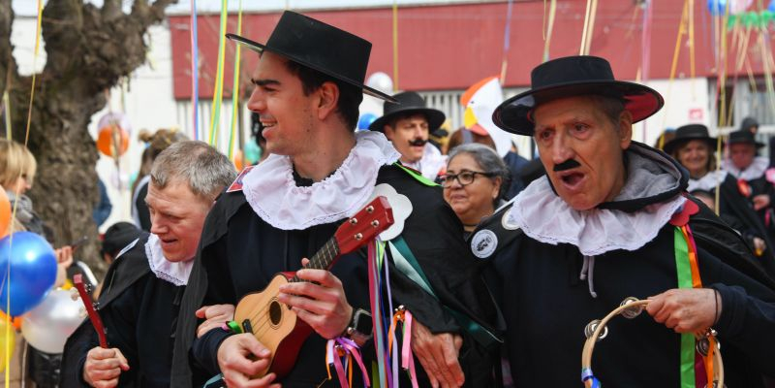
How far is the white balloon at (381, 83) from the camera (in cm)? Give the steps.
Endpoints: (367, 78), (393, 88)
Actual size ≈ 37.5 cm
Size in pixels = sqrt((393 - 367)^2 + (88 - 78)^2) = 28 px
Focal length ≈ 970 px
Depth = focal length * actual size / size in pixels = 970 * 37.5 / 28 = 1299.1 cm
